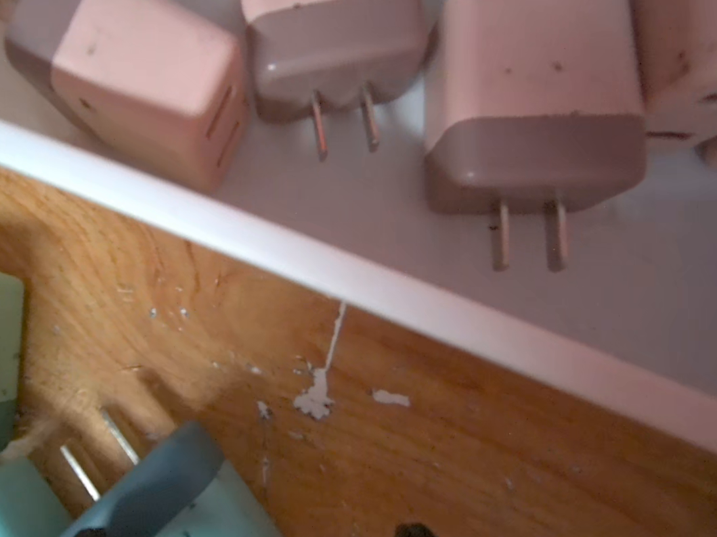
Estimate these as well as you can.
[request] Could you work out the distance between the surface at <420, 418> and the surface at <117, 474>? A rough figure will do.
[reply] Somewhere around 8 centimetres.
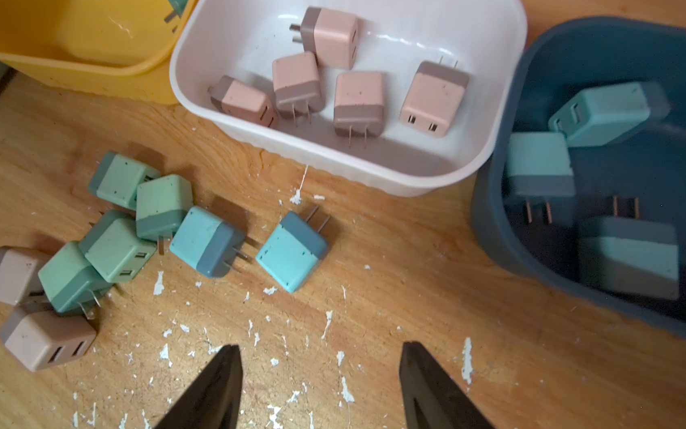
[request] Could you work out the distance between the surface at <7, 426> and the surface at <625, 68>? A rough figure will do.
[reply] Somewhere around 54 centimetres.
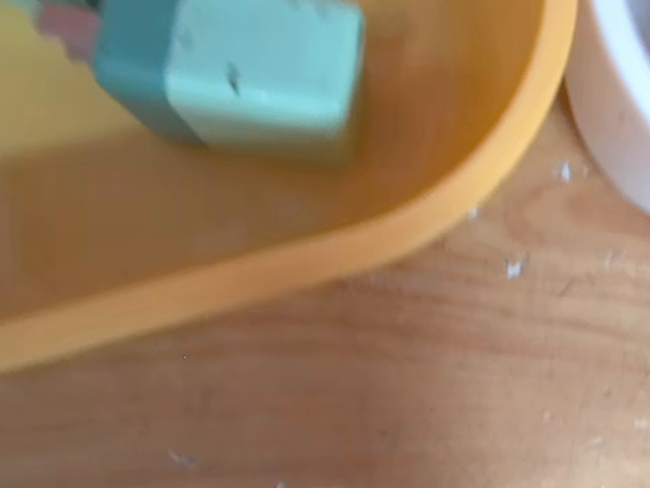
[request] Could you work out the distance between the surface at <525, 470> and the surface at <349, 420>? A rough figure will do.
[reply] Somewhere around 4 centimetres.
